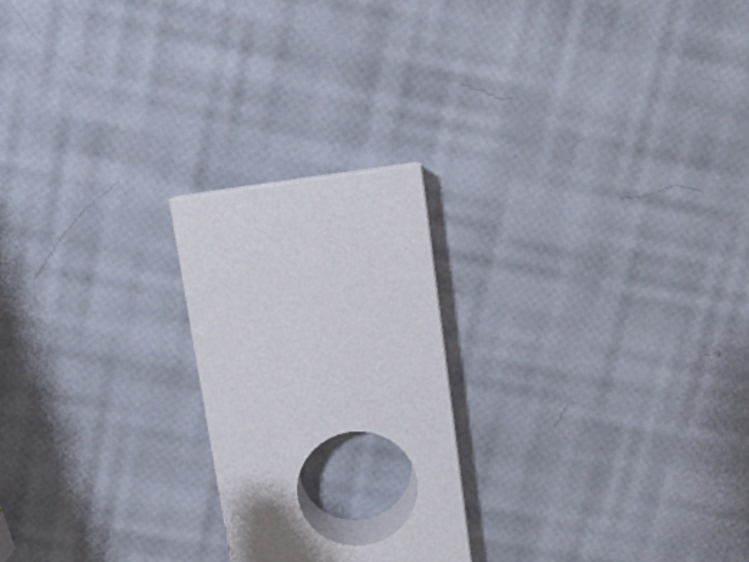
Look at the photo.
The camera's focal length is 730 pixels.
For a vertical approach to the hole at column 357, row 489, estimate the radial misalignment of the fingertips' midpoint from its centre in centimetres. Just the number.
3.4
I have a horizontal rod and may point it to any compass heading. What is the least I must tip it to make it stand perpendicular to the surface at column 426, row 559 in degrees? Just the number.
90
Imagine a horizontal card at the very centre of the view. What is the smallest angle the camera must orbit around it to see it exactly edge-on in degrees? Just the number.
78
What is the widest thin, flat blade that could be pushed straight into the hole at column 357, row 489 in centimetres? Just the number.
2.9
